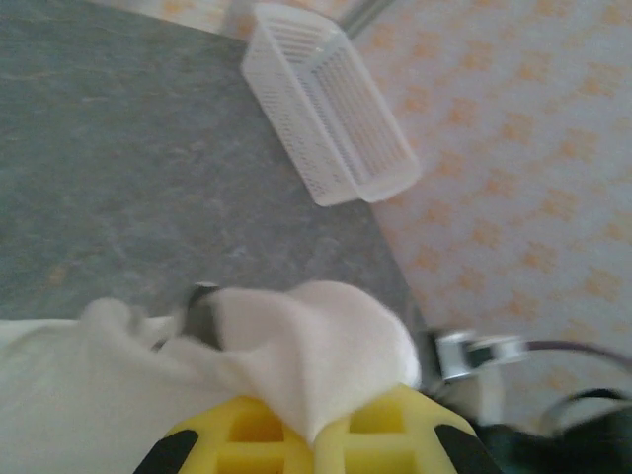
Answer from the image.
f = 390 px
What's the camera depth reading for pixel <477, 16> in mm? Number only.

645

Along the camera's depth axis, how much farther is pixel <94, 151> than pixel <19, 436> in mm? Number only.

164

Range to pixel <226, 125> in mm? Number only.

577

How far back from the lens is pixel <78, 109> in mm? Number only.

424

